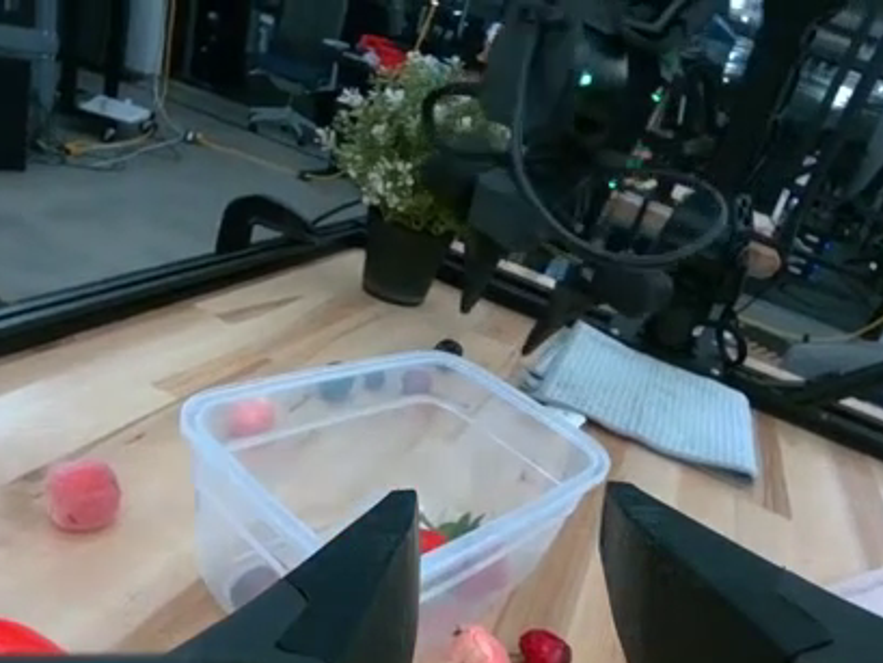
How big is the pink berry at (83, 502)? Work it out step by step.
Real size ≈ 3.0 cm
Endpoints: (83, 461), (83, 530)
Apparent size = 530 - 461 = 69 px
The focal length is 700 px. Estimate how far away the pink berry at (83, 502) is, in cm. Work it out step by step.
Distance = focal length · real size / apparent size = 700 · 3.0 / 69 = 30.4 cm
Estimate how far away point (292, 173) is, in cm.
453.9
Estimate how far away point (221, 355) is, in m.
0.483
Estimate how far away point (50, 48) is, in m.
3.142
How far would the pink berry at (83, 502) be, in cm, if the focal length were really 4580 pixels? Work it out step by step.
Distance = focal length · real size / apparent size = 4580 · 3.0 / 69 = 199.1 cm
